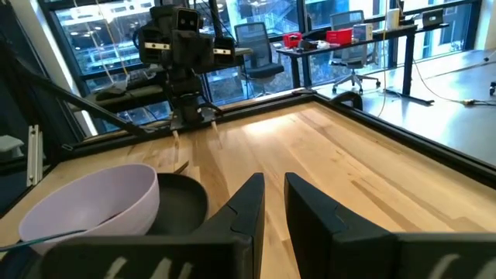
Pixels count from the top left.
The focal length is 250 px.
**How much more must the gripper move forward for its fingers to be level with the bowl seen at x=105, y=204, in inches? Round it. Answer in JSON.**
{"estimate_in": 8}

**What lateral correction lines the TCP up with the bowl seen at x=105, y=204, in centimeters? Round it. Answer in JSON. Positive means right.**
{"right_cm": -22}

